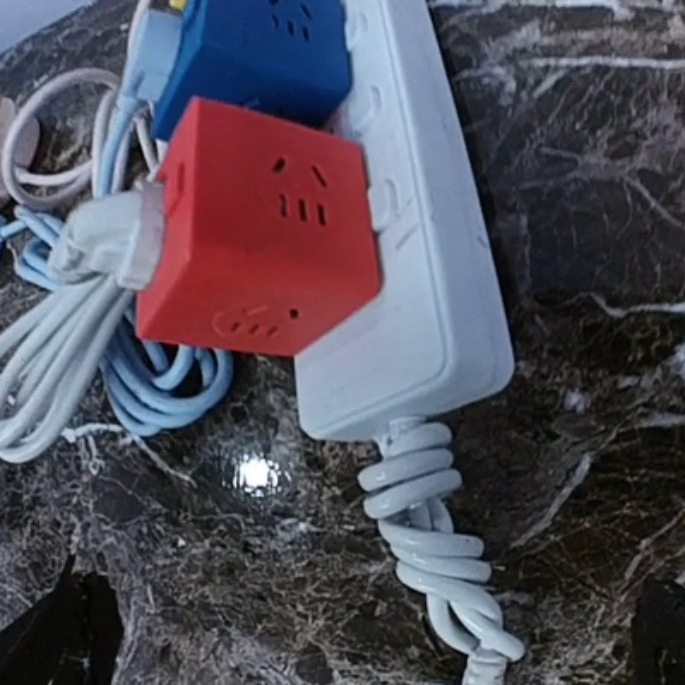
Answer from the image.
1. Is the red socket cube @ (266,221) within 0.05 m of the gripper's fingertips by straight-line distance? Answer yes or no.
no
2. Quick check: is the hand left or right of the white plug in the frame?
right
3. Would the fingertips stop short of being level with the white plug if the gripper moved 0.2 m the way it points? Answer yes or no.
no
